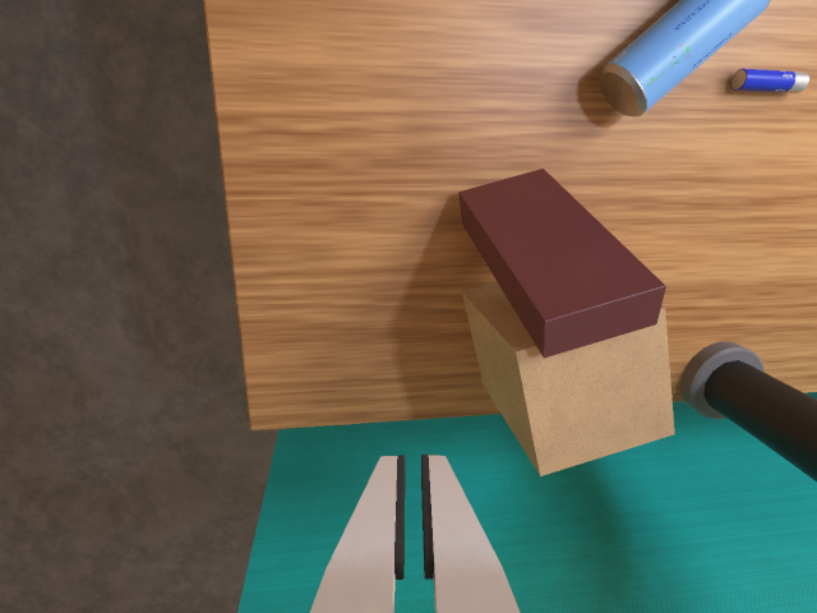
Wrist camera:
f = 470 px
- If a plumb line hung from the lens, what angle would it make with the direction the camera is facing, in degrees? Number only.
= 19
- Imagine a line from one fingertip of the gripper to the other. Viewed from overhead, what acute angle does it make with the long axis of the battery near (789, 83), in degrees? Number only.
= 2
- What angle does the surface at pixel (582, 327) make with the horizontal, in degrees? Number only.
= 23
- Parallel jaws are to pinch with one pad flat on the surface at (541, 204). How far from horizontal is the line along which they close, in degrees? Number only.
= 23
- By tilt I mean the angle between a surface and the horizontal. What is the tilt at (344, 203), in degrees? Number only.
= 0
